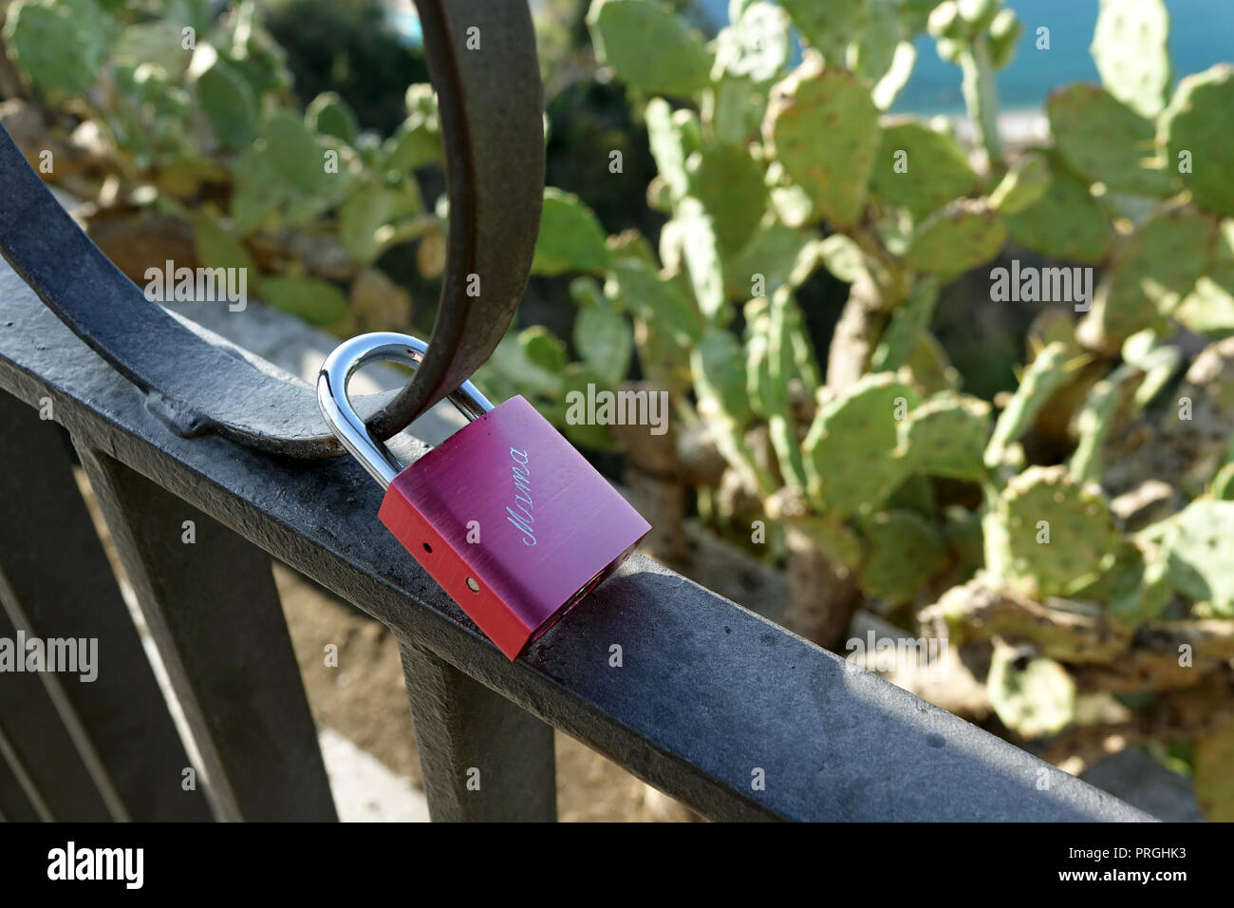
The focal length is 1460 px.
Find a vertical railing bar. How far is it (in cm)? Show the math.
Position in the image: (214, 636)
Endpoints: (84, 440), (303, 818)
Size in the image = √((303 − 84)² + (818 − 440)²) = 437 px
Physical size ≈ 10.5 cm
Distance from the camera = focal length × physical size ÷ size in the image = 1460 × 10.5 ÷ 437 = 35.1 cm
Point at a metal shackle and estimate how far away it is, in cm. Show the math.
Position in the image: (348, 414)
Endpoints: (317, 404), (470, 382)
Size in the image = √((470 − 317)² + (404 − 382)²) = 155 px
Physical size ≈ 2.9 cm
Distance from the camera = focal length × physical size ÷ size in the image = 1460 × 2.9 ÷ 155 = 27.3 cm
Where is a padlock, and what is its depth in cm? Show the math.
Position in the image: (490, 503)
Endpoints: (327, 357), (588, 590)
Size in the image = √((588 − 327)² + (590 − 357)²) = 350 px
Physical size ≈ 6.5 cm
Distance from the camera = focal length × physical size ÷ size in the image = 1460 × 6.5 ÷ 350 = 27.1 cm
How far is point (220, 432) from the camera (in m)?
0.297
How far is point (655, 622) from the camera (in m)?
0.271
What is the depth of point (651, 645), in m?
0.267
